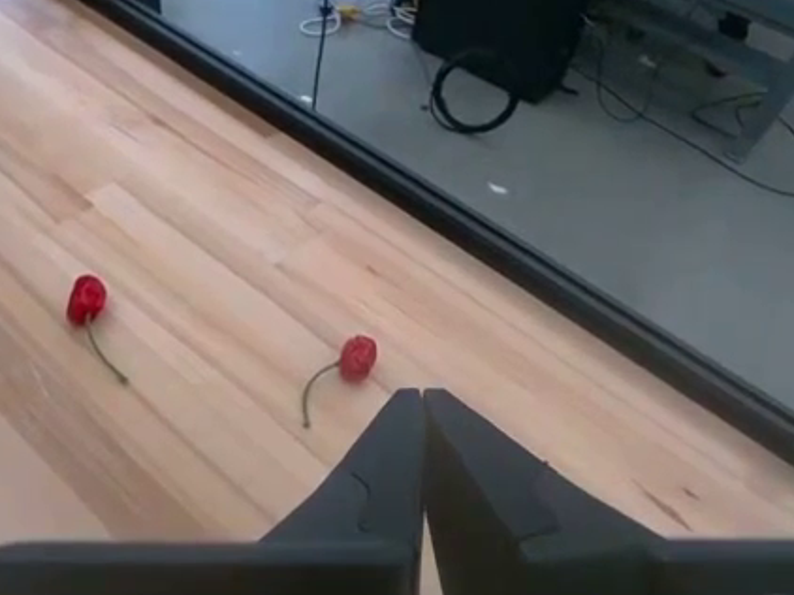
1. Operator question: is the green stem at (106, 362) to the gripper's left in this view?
yes
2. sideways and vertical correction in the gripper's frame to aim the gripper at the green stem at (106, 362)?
left: 6in, down: 3in
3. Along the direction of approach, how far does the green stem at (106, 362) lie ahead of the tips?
roughly 7in
